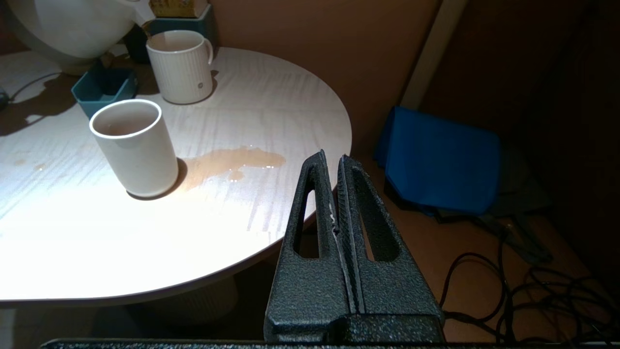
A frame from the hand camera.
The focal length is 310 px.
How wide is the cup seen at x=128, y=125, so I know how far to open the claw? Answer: 7.0 centimetres
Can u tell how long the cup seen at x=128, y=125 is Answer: 11.7 centimetres
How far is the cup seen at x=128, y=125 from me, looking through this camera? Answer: 37.0 centimetres
